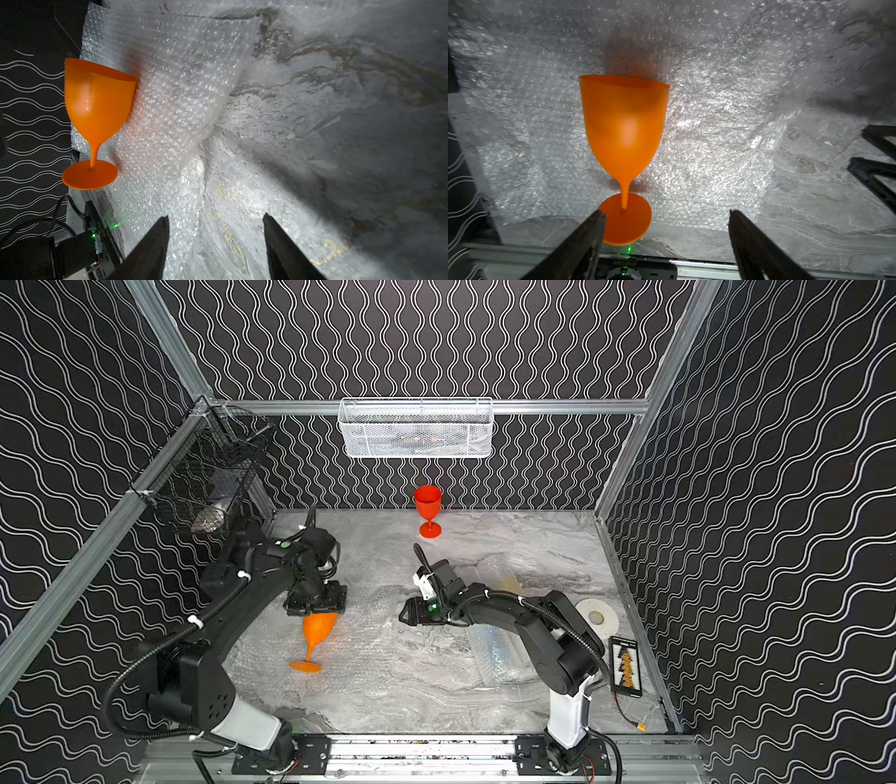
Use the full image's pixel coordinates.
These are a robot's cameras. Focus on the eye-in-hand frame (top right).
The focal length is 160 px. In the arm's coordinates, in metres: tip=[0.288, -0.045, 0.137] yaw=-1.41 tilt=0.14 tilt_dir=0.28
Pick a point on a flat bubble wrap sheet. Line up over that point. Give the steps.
Flat bubble wrap sheet: at (715, 109)
Spot straight below the gripper: (670, 140)
Error right in the picture ≈ 0.057 m
Error up in the picture ≈ 0.040 m
Picture right, in the arm's axes = (cos(yaw), sin(yaw)) = (cos(-1.41), sin(-1.41)) = (0.160, -0.987)
Picture up, in the arm's axes = (-sin(yaw), cos(yaw)) = (0.987, 0.160)
Move = error right × picture right + error up × picture up = 0.057 × (0.160, -0.987) + 0.040 × (0.987, 0.160) = (0.049, -0.050) m
New position = tip + move = (0.288, -0.045) + (0.049, -0.050) = (0.337, -0.095) m
Distance to move = √(0.049² + (-0.050)²) = 0.070 m
Already lined up (within 0.02 m)? 0.070 ≥ 0.02, so no
